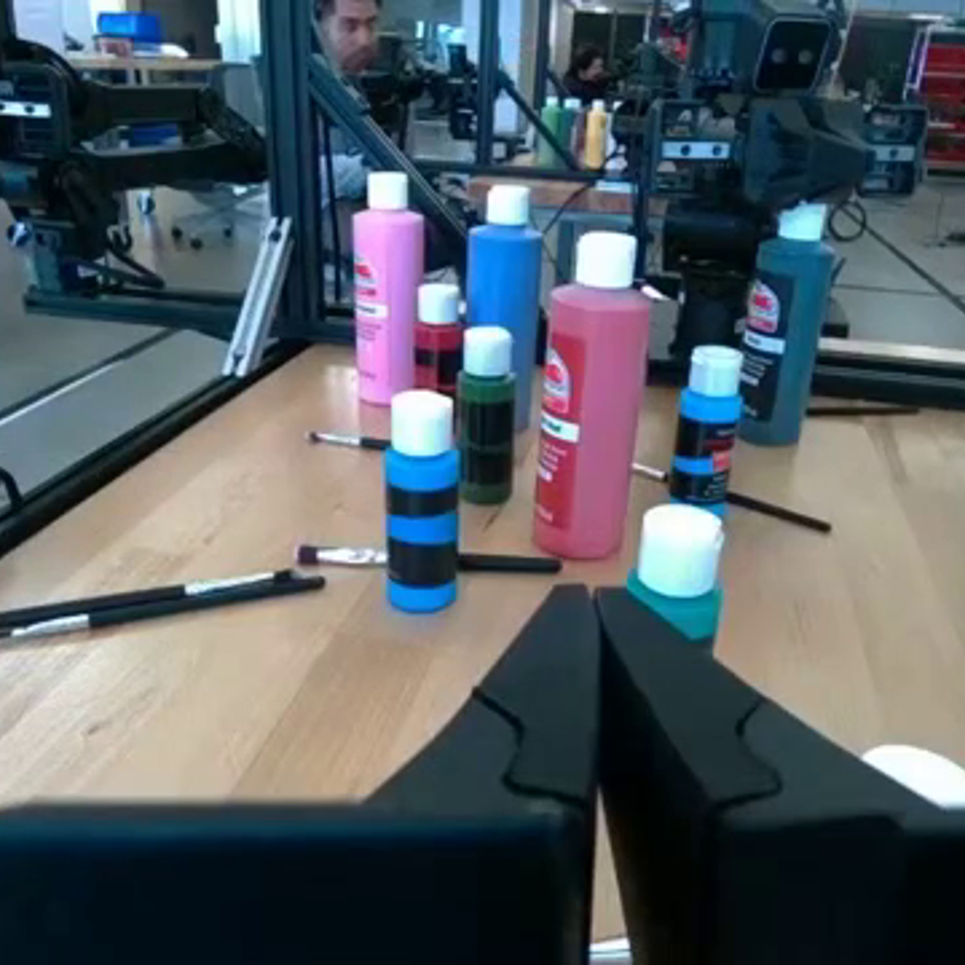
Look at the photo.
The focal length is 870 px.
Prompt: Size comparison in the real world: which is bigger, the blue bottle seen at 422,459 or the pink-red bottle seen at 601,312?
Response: pink-red bottle

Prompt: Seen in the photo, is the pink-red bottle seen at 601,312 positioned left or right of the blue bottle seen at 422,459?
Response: right

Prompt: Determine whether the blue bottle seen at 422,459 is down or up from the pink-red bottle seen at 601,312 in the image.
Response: down

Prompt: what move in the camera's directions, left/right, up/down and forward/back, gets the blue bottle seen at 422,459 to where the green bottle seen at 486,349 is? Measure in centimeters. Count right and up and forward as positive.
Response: (2.5, 6.3, 10.1)

